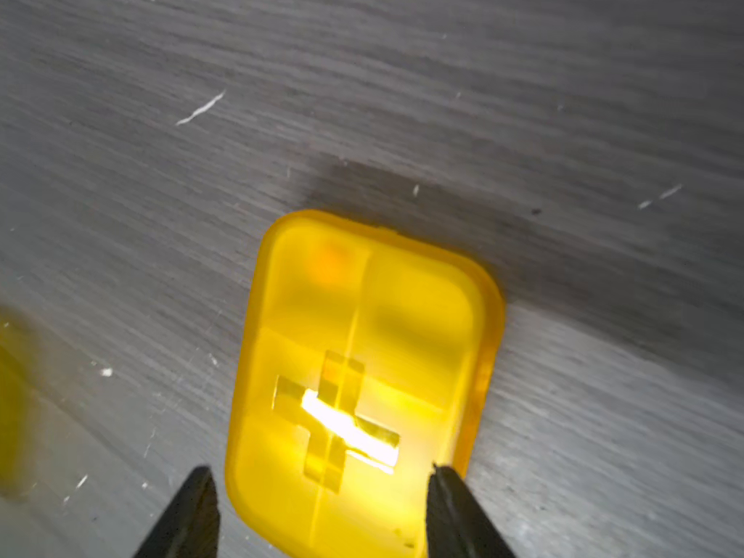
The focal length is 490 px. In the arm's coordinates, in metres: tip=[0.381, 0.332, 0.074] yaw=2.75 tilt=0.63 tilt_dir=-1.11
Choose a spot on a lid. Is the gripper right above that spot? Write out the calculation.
Lid: pixel (377, 316)
Where the gripper would land: (405, 413)
Offset right in the picture: about -0.008 m
Offset up in the picture: about 0.023 m
Picture right, in the arm's axes = (cos(yaw), sin(yaw)) = (cos(2.75), sin(2.75)) = (-0.924, 0.382)
Picture up, in the arm's axes = (-sin(yaw), cos(yaw)) = (-0.382, -0.924)
Move = offset right * picture right + offset up * picture up = -0.008 * (-0.924, 0.382) + 0.023 * (-0.382, -0.924) = (-0.001, -0.024) m
Goal = tip + move = (0.381, 0.332) + (-0.001, -0.024) = (0.380, 0.308) m
Distance to move = sqrt((-0.001)^2 + (-0.024)^2) = 0.024 m
Lined up (within 0.02 m)? 0.024 >= 0.02, so no
